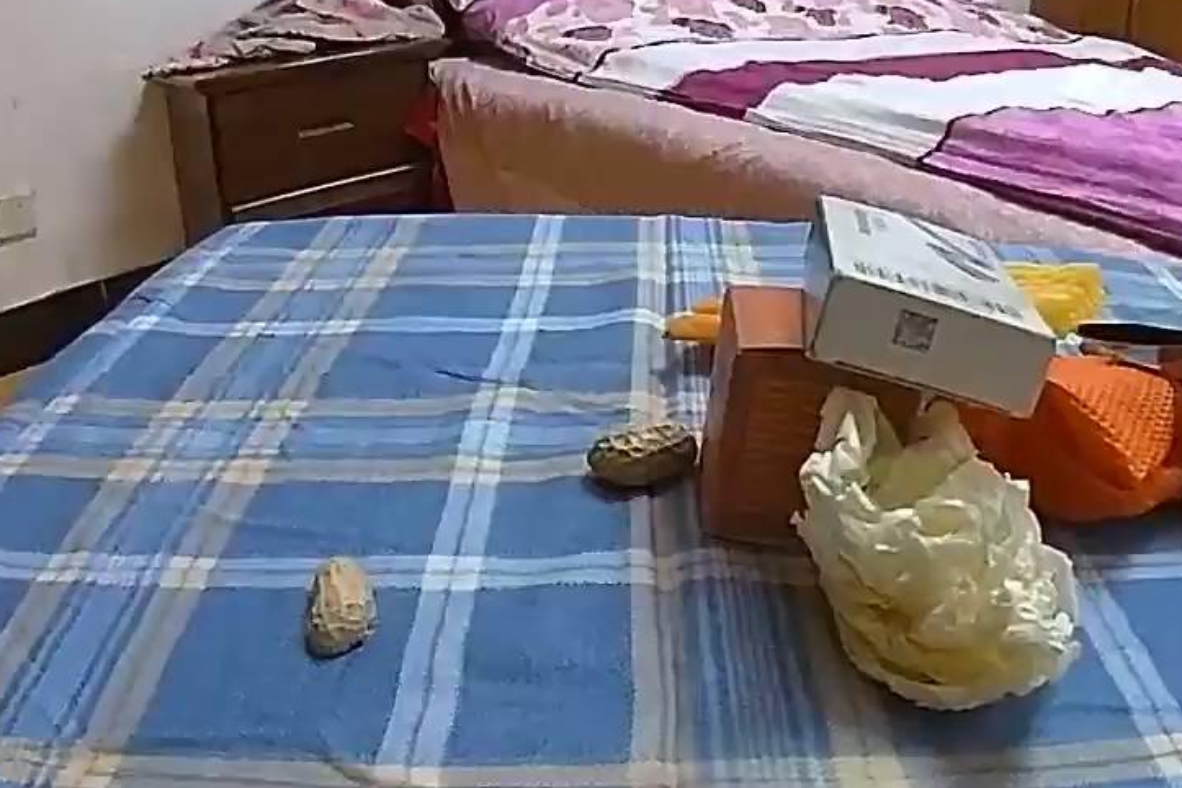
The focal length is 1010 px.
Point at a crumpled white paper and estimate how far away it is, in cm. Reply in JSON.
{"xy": [934, 581], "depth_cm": 18.4}
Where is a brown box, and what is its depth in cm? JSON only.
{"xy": [767, 422], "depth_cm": 22.6}
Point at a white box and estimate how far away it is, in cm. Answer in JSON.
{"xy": [926, 308], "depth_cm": 19.3}
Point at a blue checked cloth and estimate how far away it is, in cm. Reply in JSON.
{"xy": [424, 635], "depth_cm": 21.1}
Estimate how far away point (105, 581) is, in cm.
22.1
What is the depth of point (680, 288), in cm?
38.9
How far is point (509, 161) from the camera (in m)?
1.490
